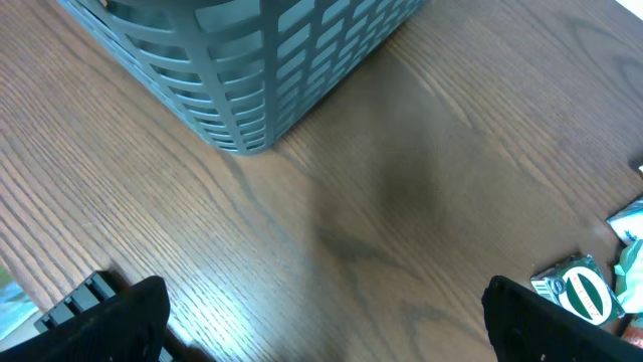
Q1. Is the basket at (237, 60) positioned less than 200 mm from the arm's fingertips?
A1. Yes

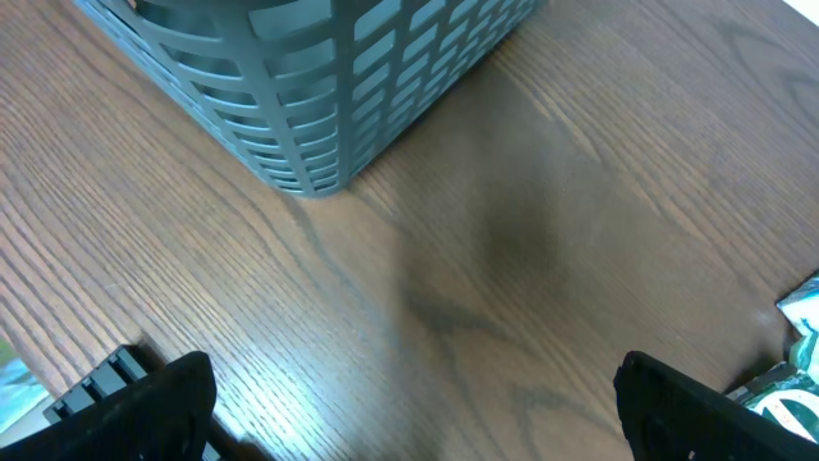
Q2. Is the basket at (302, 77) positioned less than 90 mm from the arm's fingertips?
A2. No

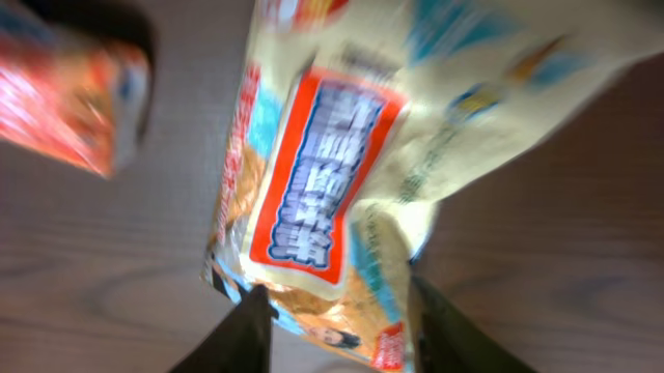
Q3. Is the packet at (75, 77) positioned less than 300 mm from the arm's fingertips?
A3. Yes

